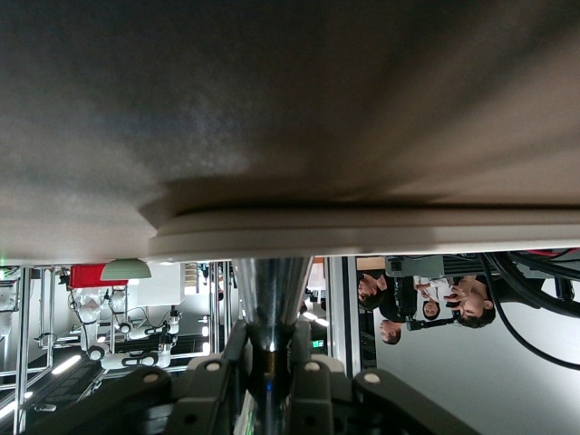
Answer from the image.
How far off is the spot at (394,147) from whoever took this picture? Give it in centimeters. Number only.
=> 6.3
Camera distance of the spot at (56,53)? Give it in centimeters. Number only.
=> 3.6
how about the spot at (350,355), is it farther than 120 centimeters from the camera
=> nope
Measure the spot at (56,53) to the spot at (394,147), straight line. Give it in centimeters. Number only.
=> 5.0
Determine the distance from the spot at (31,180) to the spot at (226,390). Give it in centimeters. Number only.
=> 7.8
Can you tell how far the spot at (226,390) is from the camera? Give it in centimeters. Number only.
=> 10.7
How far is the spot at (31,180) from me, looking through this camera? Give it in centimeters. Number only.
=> 8.0
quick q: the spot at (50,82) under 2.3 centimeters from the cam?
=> nope
